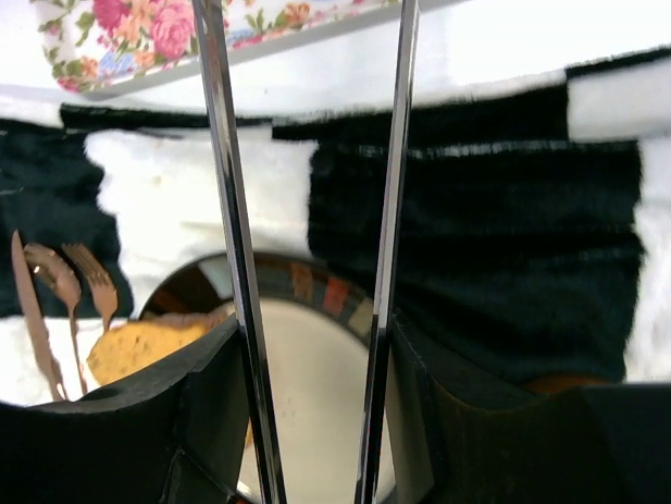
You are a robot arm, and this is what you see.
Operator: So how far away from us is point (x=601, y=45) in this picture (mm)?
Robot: 185 mm.
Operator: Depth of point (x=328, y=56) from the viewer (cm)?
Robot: 22.8 cm.
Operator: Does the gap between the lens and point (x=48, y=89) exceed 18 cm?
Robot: Yes.
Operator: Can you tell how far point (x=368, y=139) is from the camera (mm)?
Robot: 216 mm.
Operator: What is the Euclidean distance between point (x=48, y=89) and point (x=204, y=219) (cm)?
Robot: 15.3 cm.
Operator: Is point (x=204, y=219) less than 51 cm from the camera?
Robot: Yes.
